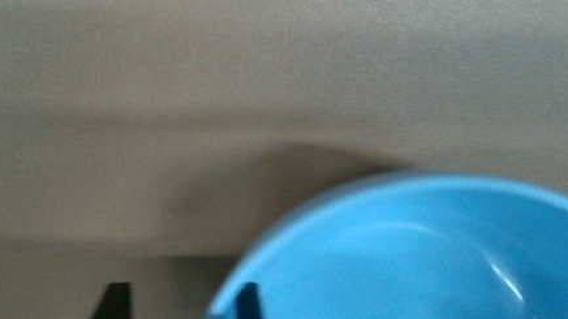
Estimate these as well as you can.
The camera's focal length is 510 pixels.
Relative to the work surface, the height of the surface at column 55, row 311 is 0.00 m.
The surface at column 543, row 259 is 0.02 m above the work surface.
